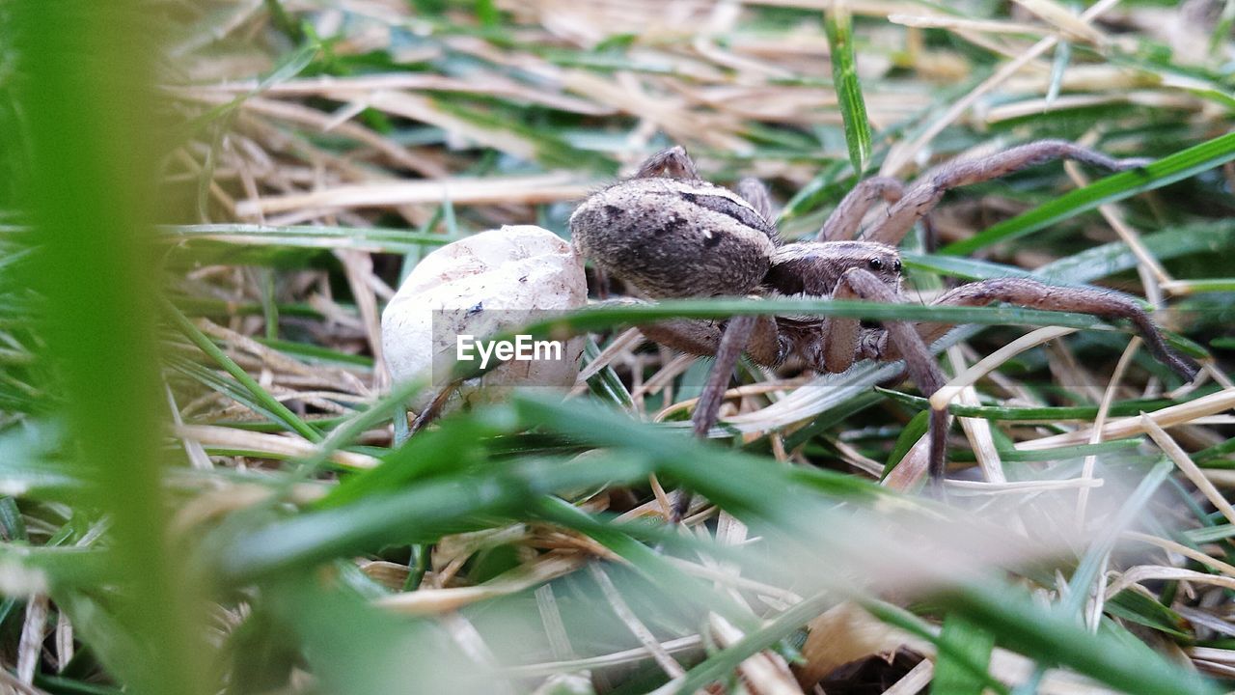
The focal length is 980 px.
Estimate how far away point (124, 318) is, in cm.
1.7
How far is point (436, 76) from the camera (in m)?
0.065
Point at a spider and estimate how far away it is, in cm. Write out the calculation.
Pixel: (753, 259)
Edges: (574, 244), (1192, 363)
Size in the image = sqrt((1192 - 574)^2 + (363 - 244)^2) = 629 px
True size: about 3.0 cm
Distance = focal length * true size / size in the image = 980 * 3.0 / 629 = 4.7 cm
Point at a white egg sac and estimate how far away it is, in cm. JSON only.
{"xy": [485, 307], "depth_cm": 3.9}
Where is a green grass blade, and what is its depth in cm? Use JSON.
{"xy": [241, 376], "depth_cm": 3.9}
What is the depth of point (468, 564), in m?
0.036
